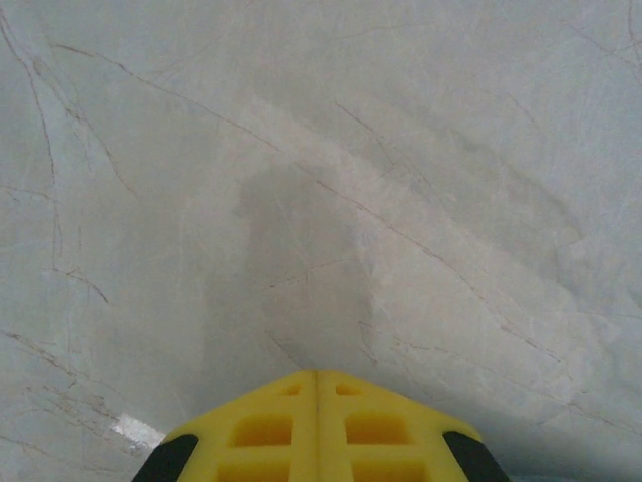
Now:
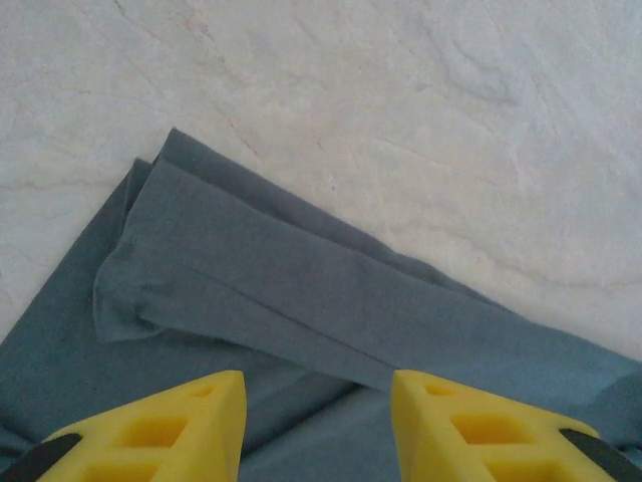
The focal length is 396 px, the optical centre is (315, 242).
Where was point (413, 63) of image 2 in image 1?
[535, 367]
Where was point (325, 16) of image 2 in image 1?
[338, 317]
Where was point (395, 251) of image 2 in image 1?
out of view
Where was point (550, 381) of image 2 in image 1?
out of view
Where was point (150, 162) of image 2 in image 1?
out of view
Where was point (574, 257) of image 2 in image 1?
out of view
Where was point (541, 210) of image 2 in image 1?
out of view
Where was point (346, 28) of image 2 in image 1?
[385, 331]
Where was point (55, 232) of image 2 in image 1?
out of view
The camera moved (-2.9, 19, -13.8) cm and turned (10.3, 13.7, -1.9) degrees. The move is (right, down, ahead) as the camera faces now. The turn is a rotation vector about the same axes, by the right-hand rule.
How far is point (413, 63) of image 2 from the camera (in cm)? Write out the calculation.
Same point in image 1: (535, 367)
Lens distortion: small
Without the rotation = (535, 367) rotated by (-10.3, -13.7, 1.9) degrees = (430, 440)
Parallax in y = 440 - 63 = 377 px
Pixels from centre = 440 - 242 = 198 px
Depth = (focal length * move down - pixels from centre * move ahead) / parallax = (396 * 19 - 198 * (-13.8)) / 377 = (7524 - (-2732.4)) / 377 = 10256.4 / 377 = 27.2 cm
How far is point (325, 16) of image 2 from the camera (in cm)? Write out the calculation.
Same point in image 1: (338, 317)
Lens distortion: small
Without the rotation = (338, 317) rotated by (-10.3, -13.7, 1.9) degrees = (237, 396)
Parallax in y = 396 - 16 = 380 px
Pixels from centre = 396 - 242 = 154 px
Depth = (focal length * move down - pixels from centre * move ahead) / parallax = (396 * 19 - 154 * (-13.8)) / 380 = (7524 - (-2125.2)) / 380 = 9649.2 / 380 = 25.4 cm
